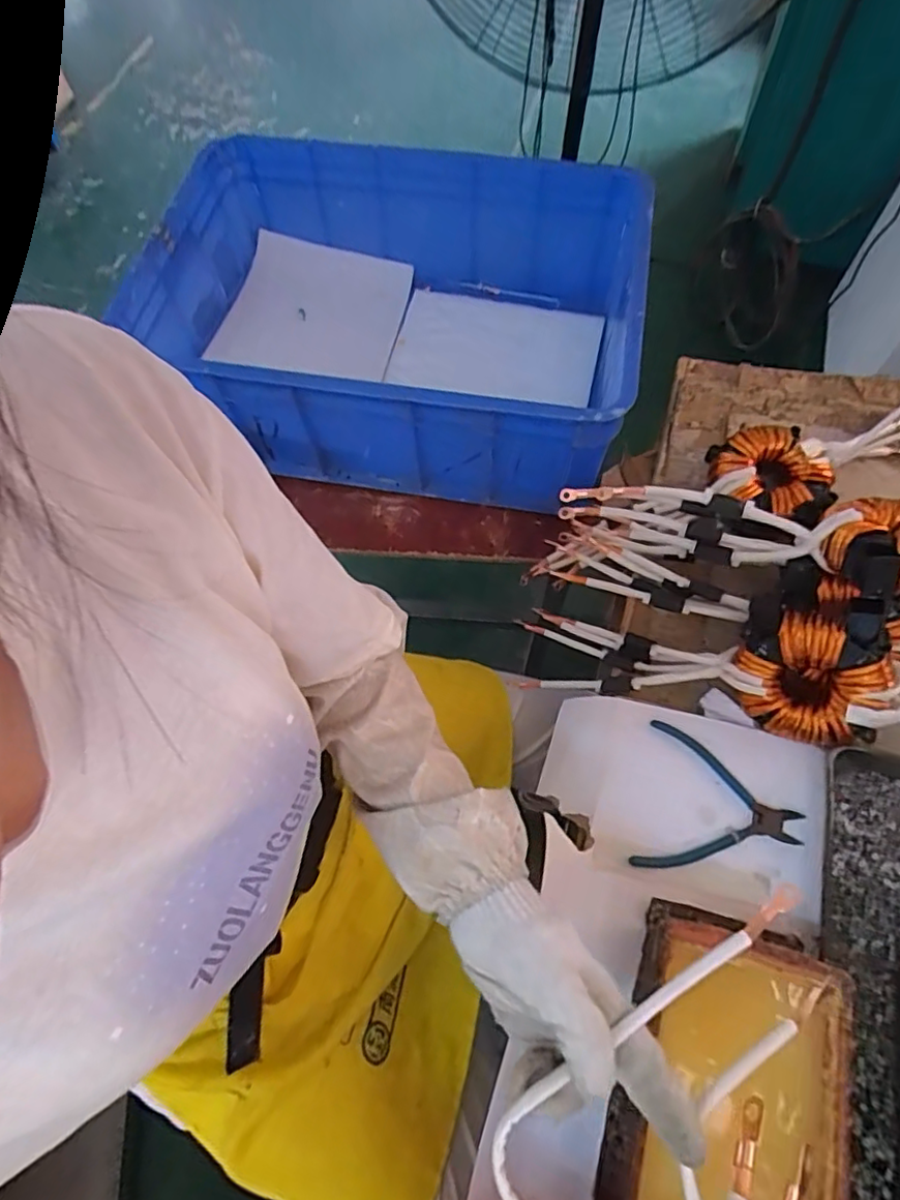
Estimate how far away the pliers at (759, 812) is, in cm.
54.5
